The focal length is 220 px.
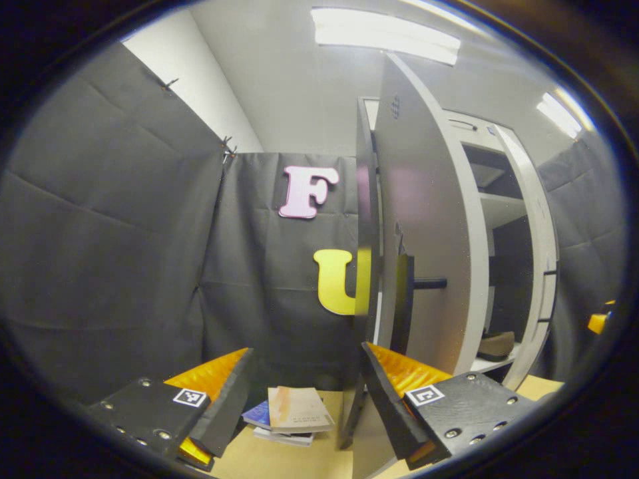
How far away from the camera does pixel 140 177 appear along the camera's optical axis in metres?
0.533

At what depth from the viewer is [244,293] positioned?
0.876m

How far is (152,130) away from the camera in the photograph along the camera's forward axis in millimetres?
540

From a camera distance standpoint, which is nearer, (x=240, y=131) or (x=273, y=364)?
(x=273, y=364)

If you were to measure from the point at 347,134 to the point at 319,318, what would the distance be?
2477 mm

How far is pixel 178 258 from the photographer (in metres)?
0.738

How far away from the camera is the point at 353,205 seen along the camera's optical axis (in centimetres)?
104.7

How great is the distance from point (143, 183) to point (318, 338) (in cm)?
101.2

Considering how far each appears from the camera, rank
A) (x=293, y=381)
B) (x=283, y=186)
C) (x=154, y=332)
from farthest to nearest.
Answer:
1. (x=283, y=186)
2. (x=293, y=381)
3. (x=154, y=332)

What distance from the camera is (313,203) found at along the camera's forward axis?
1.050 m

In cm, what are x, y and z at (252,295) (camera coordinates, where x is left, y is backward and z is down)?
(29.3, -87.9, 28.4)

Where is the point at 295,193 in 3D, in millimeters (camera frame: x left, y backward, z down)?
(121, -1059, -265)

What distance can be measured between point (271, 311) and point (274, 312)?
0.053 ft

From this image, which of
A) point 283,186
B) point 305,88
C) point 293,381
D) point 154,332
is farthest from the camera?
point 305,88

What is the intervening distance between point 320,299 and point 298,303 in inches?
3.90

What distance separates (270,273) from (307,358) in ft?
1.566

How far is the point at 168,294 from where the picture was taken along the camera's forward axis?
65.2cm

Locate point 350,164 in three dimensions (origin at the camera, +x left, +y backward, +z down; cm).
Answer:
(-18.4, -114.8, -48.7)

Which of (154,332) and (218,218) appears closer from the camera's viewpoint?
(154,332)

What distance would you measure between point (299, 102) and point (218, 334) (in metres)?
2.508

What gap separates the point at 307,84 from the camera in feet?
5.339

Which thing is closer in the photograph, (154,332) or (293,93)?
(154,332)

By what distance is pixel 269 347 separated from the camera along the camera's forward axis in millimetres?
814
